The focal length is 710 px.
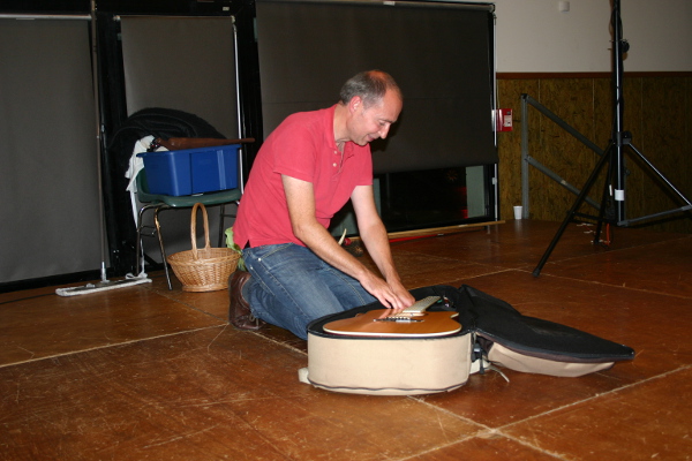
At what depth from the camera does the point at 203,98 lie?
182 inches

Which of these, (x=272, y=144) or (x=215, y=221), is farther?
(x=215, y=221)

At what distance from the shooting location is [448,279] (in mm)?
3928

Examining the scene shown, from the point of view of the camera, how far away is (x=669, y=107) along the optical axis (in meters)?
7.58

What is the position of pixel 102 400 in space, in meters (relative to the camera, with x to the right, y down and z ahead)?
(-0.78, 0.54, 2.26)

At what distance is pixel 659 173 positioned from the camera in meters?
3.94

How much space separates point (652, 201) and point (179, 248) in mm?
5150

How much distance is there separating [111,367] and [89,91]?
2.28 metres

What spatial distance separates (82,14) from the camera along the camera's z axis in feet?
13.8

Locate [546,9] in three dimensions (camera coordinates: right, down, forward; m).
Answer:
(1.79, -1.98, 6.36)

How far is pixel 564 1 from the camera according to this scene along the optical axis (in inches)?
255

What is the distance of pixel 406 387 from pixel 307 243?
67cm

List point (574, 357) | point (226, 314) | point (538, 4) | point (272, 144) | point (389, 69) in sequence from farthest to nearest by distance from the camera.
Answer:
point (538, 4)
point (389, 69)
point (226, 314)
point (272, 144)
point (574, 357)

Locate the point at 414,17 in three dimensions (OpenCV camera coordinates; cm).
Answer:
(52, -162, 540)

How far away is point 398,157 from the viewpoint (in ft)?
17.4

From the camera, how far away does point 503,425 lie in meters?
1.92

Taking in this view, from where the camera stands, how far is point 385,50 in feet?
17.3

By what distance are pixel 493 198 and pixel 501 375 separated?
3.90 meters

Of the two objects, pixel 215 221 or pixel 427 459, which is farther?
pixel 215 221

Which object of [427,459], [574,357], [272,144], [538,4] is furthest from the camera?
[538,4]

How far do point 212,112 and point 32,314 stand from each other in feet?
5.78

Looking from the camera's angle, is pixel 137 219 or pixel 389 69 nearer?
pixel 137 219

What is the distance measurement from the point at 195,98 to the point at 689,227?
5.80 meters
